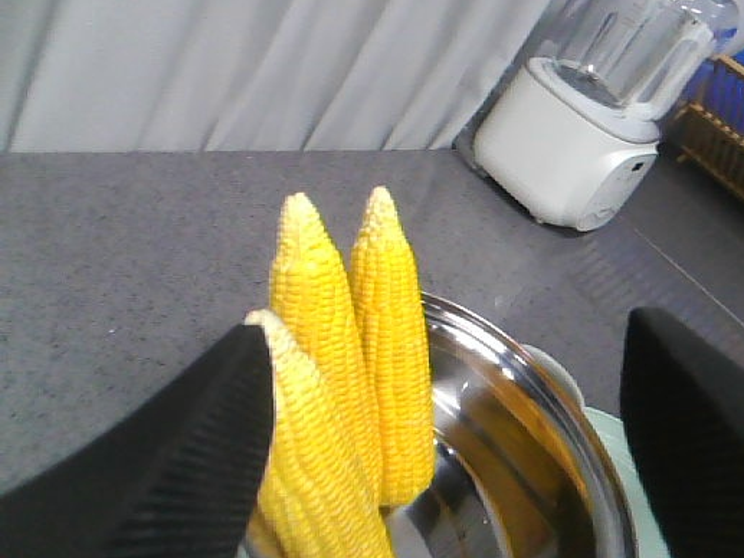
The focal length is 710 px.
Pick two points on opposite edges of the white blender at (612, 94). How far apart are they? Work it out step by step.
Physical size ~ 20.8 cm
Endpoints: (540, 43), (658, 126)
Apparent size = sqrt((658 - 540)**2 + (126 - 43)**2) = 144 px
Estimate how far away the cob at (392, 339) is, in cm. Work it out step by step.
Physical size ~ 17.4 cm
Endpoints: (372, 192), (415, 497)
Apparent size = sqrt((415 - 372)**2 + (497 - 192)**2) = 308 px
Depth = focal length * physical size / apparent size = 710 * 17.4 / 308 = 40.1 cm
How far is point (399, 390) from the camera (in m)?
0.398
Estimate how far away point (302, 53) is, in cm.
75.3
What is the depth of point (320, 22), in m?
0.739
